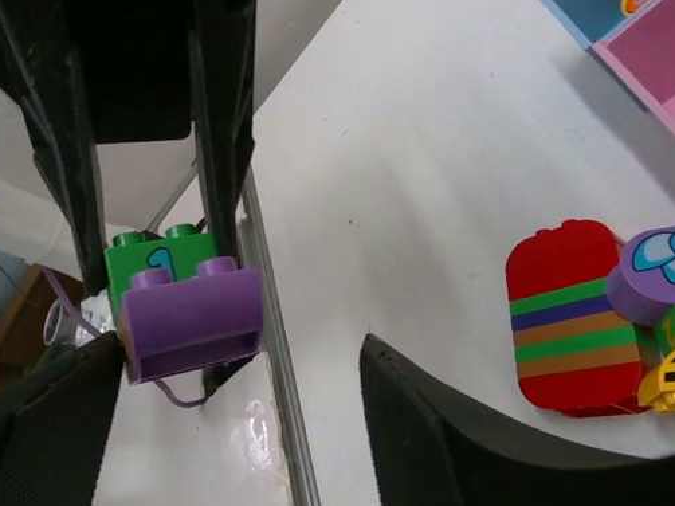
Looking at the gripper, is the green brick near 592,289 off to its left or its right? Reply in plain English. For alignment with the green brick near 592,289, the direction of travel is right.
